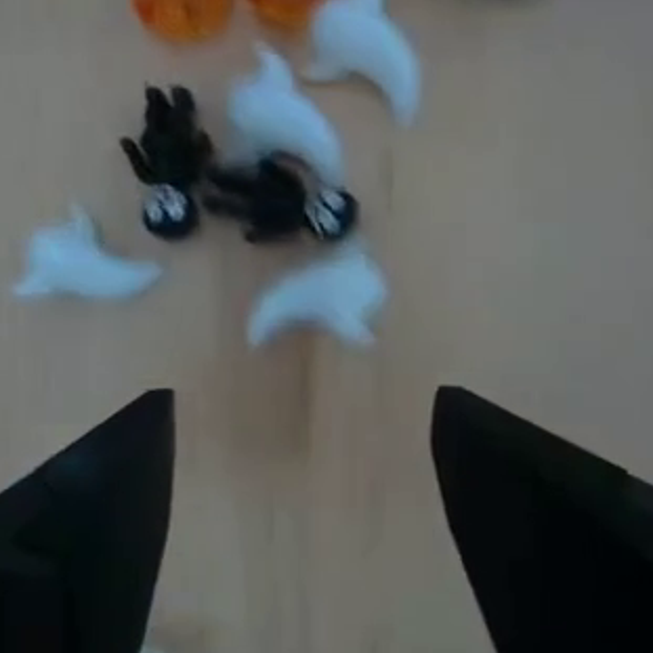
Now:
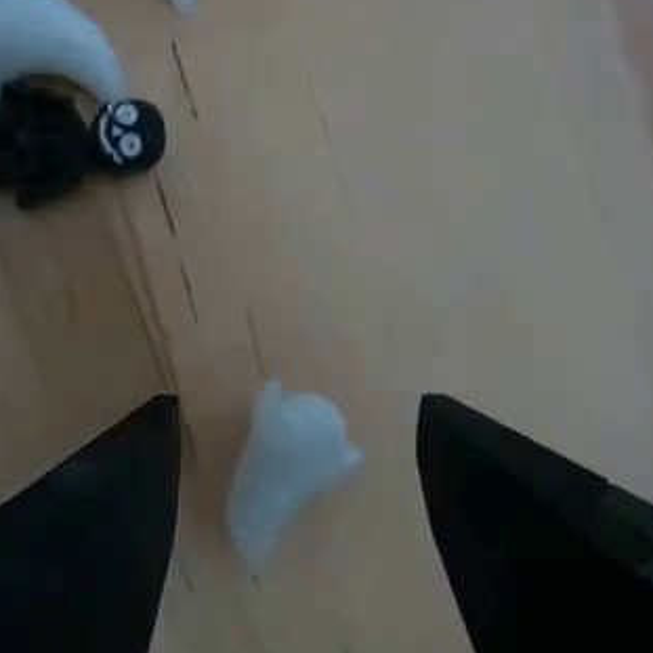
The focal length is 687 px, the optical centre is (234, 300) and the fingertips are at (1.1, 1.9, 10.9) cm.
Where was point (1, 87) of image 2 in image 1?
[259, 156]
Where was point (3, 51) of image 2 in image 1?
[266, 134]
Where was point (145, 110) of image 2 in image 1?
[348, 199]
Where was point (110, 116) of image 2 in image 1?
[321, 198]
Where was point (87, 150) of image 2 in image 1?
[299, 214]
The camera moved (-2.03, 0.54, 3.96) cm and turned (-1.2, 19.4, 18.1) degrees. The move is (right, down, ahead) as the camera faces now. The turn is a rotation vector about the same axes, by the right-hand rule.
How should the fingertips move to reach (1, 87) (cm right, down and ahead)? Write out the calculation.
In image 1: (259, 156)
Lens distortion: small
Corrected for the turn = (259, 156) rotated by (1.2, -19.4, -18.1) degrees = (-29, 170)
Parallax in y = 170 - 87 = 83 px
Pixels from centre = 170 - 300 = -130 px
Depth = (focal length * move down - pixels from centre * move ahead) / parallax = (687 * 0.54 - (-130) * 3.96) / 83 = (370.98 - (-514.8)) / 83 = 885.78 / 83 = 10.7 cm
Right of the camera = (x - centre x) * depth / focal length = (1 - 234) * 10.7 / 687 = -3.6 cm
Down from the camera = (y - centre y) * depth / focal length = (87 - 300) * 10.7 / 687 = -3.3 cm
From the fingertips = (right, down, depth) - fingertips = (-3.6, -3.3, 10.7) - (1.1, 1.9, 10.9) = (-4.7, -5.2, -0.2) cm
Between the fingers? no
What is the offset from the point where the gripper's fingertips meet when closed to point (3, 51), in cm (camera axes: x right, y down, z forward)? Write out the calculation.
In image 1: (266, 134)
Lens distortion: small
Corrected for the turn = (266, 134) rotated by (1.2, -19.4, -18.1) degrees = (-30, 145)
Parallax in y = 145 - 51 = 94 px
Pixels from centre = 145 - 300 = -155 px
Depth = (focal length * move down - pixels from centre * move ahead) / parallax = (687 * 0.54 - (-155) * 3.96) / 94 = (370.98 - (-613.8)) / 94 = 984.78 / 94 = 10.5 cm
Right of the camera = (x - centre x) * depth / focal length = (3 - 234) * 10.5 / 687 = -3.5 cm
Down from the camera = (y - centre y) * depth / focal length = (51 - 300) * 10.5 / 687 = -3.8 cm
From the fingertips = (right, down, depth) - fingertips = (-3.5, -3.8, 10.5) - (1.1, 1.9, 10.9) = (-4.6, -5.7, -0.4) cm
Between the fingers? no
